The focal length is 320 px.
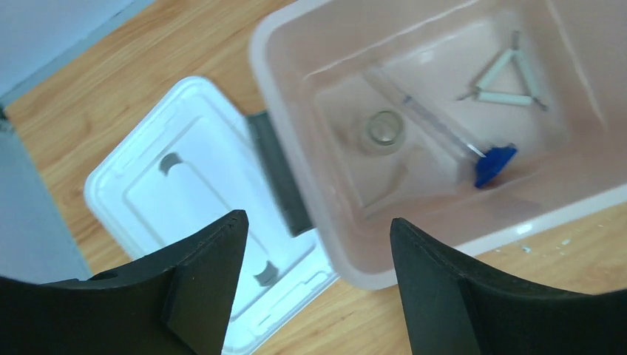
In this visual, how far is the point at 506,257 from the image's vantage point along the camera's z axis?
1.147 ft

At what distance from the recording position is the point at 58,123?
1.365 ft

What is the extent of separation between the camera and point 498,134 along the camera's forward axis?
1.135 feet

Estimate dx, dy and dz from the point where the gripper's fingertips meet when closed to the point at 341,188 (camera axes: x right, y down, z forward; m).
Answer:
(0.025, -0.009, 0.206)

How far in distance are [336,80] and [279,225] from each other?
7.10 inches

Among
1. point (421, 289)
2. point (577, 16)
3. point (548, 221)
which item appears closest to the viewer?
point (421, 289)

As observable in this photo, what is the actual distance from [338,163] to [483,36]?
0.210 meters

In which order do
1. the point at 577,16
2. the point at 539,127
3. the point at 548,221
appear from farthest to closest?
the point at 539,127
the point at 577,16
the point at 548,221

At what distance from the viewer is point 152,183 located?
399 mm

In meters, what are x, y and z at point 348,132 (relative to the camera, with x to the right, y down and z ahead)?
(0.034, -0.055, 0.366)

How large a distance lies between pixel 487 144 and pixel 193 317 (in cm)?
34.9

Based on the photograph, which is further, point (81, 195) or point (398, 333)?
point (81, 195)

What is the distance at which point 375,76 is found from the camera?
361mm

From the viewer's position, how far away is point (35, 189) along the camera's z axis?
0.434 metres

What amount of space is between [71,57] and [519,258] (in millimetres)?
601

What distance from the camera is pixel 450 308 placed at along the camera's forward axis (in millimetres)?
82

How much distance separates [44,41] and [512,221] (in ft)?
1.754

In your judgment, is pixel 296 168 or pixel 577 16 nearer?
pixel 296 168

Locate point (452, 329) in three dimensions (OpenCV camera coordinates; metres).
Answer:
(0.034, 0.038, 0.080)

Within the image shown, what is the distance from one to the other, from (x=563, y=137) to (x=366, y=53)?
9.06 inches

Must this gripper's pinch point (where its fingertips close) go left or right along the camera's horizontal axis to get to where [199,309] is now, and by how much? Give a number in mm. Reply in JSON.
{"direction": "left", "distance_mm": 34}

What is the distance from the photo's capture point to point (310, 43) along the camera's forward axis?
27.7 cm

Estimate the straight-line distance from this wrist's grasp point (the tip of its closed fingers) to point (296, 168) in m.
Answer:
0.087

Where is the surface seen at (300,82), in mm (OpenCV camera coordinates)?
(-20, -104, 338)

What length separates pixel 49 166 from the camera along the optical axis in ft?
1.377

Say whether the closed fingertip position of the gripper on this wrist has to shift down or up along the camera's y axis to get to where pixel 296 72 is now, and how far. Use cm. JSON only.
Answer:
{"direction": "up", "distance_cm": 12.5}

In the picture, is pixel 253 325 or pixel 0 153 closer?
pixel 253 325
